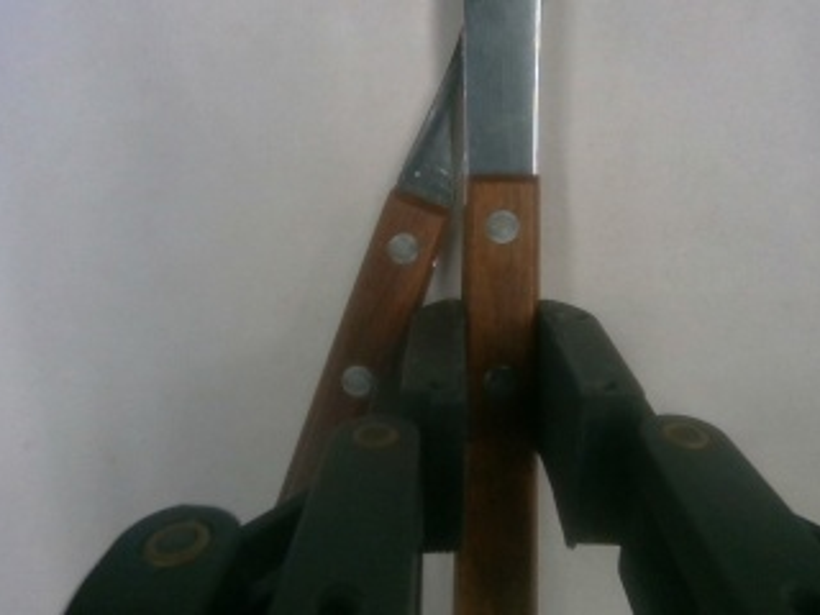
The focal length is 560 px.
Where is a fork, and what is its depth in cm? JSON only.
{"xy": [380, 308], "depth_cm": 9.1}
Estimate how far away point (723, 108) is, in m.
0.12
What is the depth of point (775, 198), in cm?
11.9
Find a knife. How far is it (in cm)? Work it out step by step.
Position in the image: (498, 275)
Edge pixels: (464, 307), (536, 307)
Apparent size = 536 - 464 = 72 px
True size: about 1.1 cm
Distance = focal length * true size / apparent size = 560 * 1.1 / 72 = 8.6 cm
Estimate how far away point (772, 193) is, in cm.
11.9
